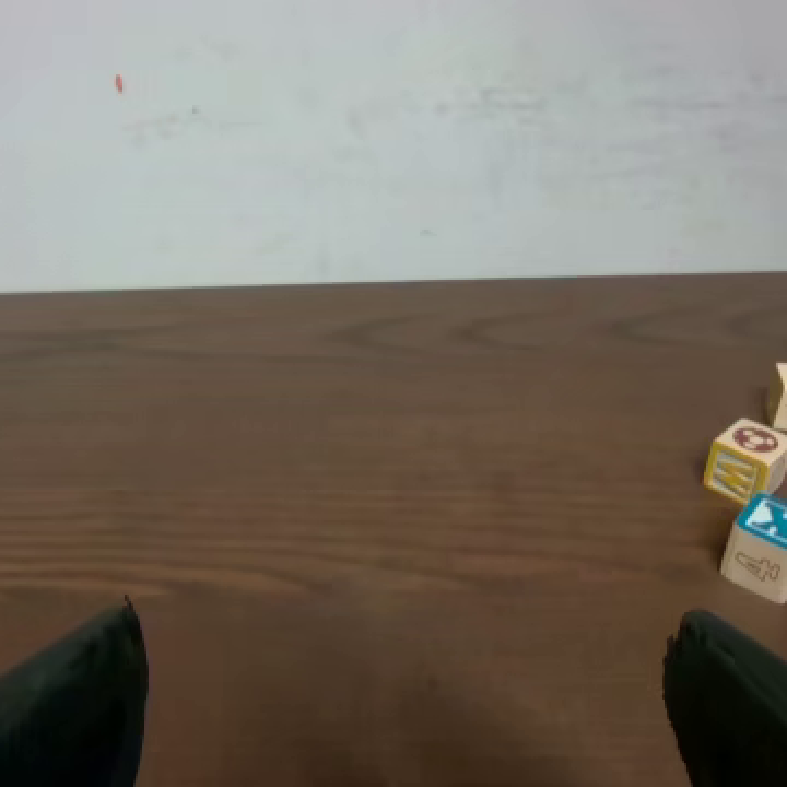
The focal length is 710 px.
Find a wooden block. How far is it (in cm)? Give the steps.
Position in the image: (748, 455)
Endpoints: (711, 448), (784, 477)
Apparent span = sqrt((784 - 711)^2 + (477 - 448)^2) = 79 px
Actual span: about 3.7 cm
Depth = focal length * actual span / apparent span = 710 * 3.7 / 79 = 33.3 cm
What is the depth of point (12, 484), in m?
0.390
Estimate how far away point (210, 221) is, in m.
0.581
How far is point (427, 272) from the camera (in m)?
0.604
